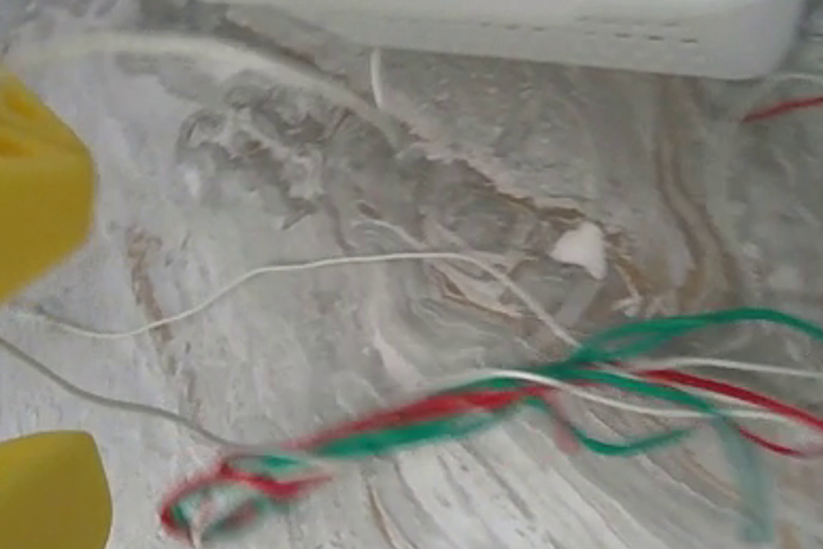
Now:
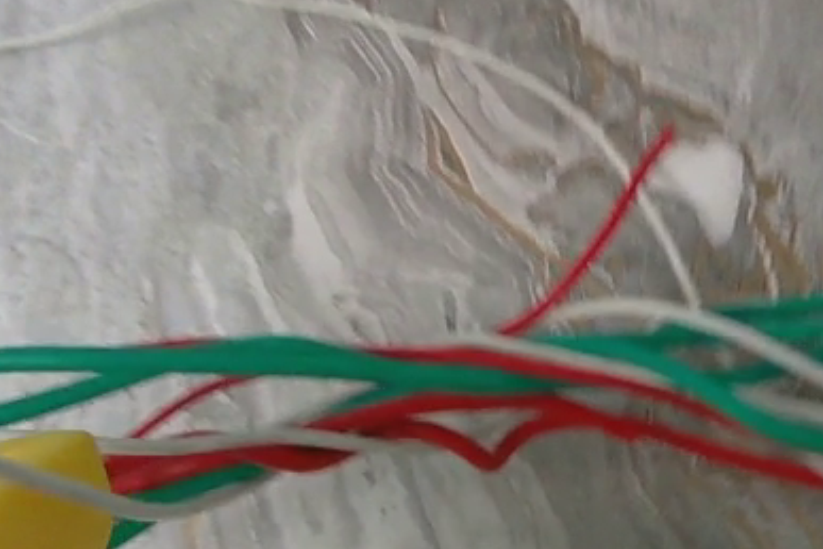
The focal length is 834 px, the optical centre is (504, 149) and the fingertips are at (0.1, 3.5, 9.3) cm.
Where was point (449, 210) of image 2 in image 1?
[459, 315]
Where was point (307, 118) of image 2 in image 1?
[368, 294]
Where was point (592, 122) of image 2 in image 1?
[517, 239]
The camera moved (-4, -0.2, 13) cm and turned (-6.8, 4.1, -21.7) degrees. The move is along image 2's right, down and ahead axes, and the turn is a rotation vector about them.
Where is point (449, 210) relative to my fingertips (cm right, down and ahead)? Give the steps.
Same point in image 1: (459, 315)
Lens distortion: small
Corrected for the turn = (459, 315) rotated by (6.8, -4.1, 21.7) degrees = (362, 178)
Parallax in x = 362 − 449 = -87 px
Pixels from centre = 362 − 504 = -142 px
Depth = (focal length × move right − pixels from centre × move ahead) / parallax = (834 × (-4) − (-142) × 13) / (-87) = (-3336 − (-1846)) / (-87) = -1490 / (-87) = 17.1 cm
Right of the camera = (x − centre x) × depth / focal length = (449 − 504) × 17.1 / 834 = -1.1 cm
Down from the camera = (y − centre y) × depth / focal length = (210 − 149) × 17.1 / 834 = 1.3 cm
Offset = (right, down, depth) − fingertips = (-1.1, 1.3, 17.1) − (0.1, 3.5, 9.3) = (-1.2, -2.2, 7.8) cm
Would closing now pinch that exact spot? no
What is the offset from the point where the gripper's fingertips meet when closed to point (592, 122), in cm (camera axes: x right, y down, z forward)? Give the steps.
Same point in image 1: (517, 239)
Lens distortion: small
Corrected for the turn = (517, 239) rotated by (6.8, -4.1, 21.7) degrees = (443, 129)
Parallax in x = 443 − 592 = -149 px
Pixels from centre = 443 − 504 = -61 px
Depth = (focal length × move right − pixels from centre × move ahead) / parallax = (834 × (-4) − (-61) × 13) / (-149) = (-3336 − (-793)) / (-149) = -2543 / (-149) = 17.1 cm
Right of the camera = (x − centre x) × depth / focal length = (592 − 504) × 17.1 / 834 = 1.8 cm
Down from the camera = (y − centre y) × depth / focal length = (122 − 149) × 17.1 / 834 = -0.6 cm
Offset = (right, down, depth) − fingertips = (1.8, -0.6, 17.1) − (0.1, 3.5, 9.3) = (1.7, -4.1, 7.8) cm
Would closing now pinch that exact spot? no
